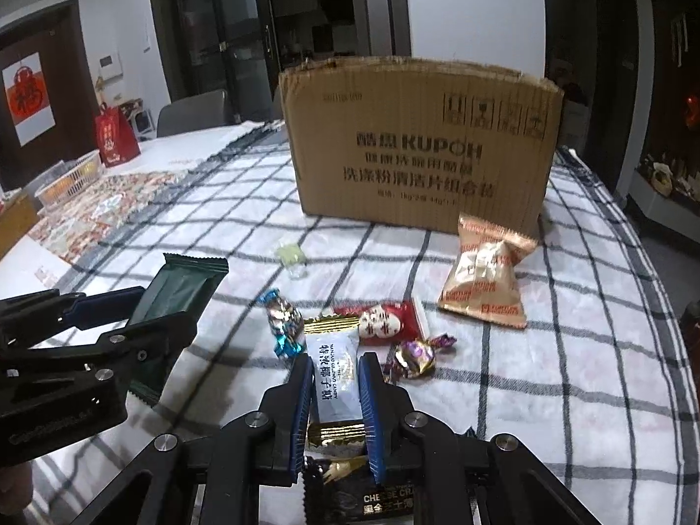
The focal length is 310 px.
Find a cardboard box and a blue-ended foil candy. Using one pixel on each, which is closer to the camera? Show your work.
Cardboard box: at (397, 141), depth ≈ 22.0 cm
Blue-ended foil candy: at (285, 319), depth ≈ 19.7 cm
Comparison: 19.7 < 22.0
Closer to the camera: blue-ended foil candy
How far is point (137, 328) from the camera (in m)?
0.11
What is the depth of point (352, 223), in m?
0.29
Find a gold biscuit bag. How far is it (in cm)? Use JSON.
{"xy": [479, 288], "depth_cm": 19.2}
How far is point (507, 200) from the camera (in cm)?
21.8
